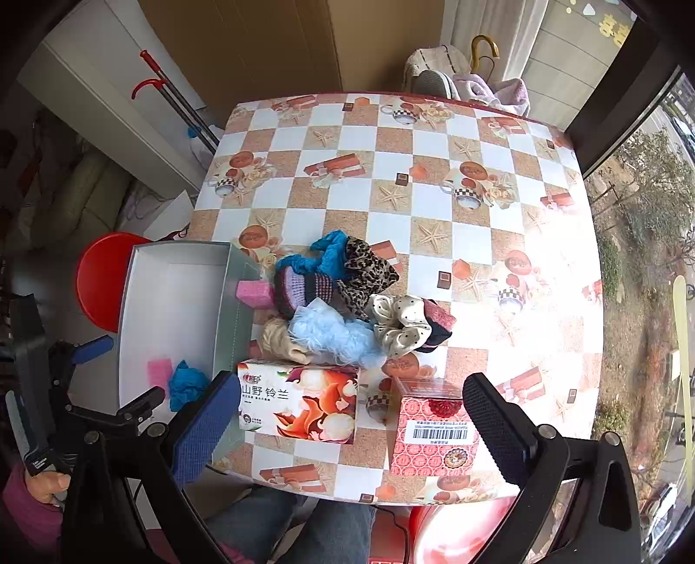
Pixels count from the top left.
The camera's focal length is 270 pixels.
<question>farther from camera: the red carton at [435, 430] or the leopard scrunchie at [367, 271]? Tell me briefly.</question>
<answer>Probably the leopard scrunchie.</answer>
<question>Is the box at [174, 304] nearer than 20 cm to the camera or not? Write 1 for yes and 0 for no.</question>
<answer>0</answer>
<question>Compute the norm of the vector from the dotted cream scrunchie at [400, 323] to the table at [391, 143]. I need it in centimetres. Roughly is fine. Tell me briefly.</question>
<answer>About 32 cm.</answer>
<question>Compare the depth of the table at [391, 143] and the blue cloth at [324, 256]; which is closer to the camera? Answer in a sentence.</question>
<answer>The blue cloth is the nearer one.</answer>
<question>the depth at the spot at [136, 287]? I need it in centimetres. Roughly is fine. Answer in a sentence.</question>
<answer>That's 34 cm.</answer>
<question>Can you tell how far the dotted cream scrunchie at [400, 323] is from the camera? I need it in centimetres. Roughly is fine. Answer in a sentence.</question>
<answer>The depth is 33 cm.</answer>
